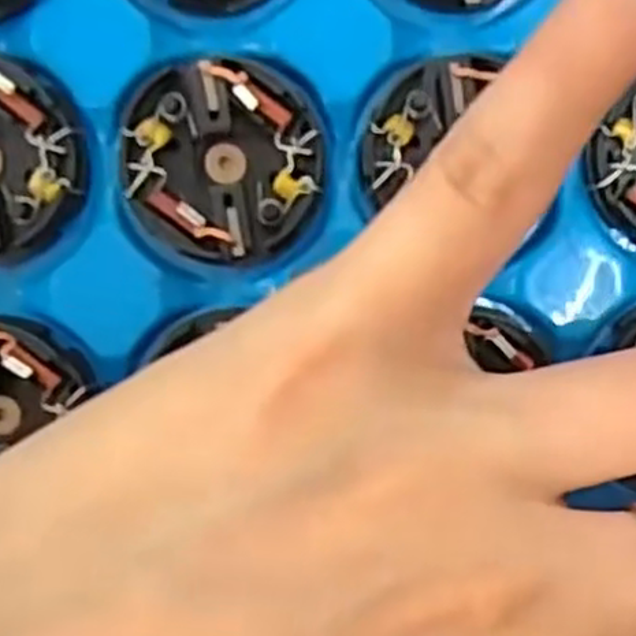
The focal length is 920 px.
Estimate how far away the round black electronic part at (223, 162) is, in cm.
14.6
